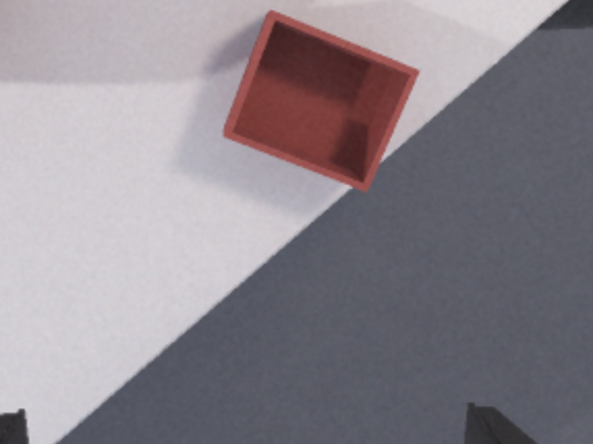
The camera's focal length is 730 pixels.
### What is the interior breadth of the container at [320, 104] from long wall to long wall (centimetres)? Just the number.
5.5

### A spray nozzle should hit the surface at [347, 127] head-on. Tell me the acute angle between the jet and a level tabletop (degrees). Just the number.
90

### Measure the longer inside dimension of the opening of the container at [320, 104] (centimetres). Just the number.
6.9

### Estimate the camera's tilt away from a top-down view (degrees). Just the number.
15

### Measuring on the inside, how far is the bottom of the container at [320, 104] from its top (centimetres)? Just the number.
3.9

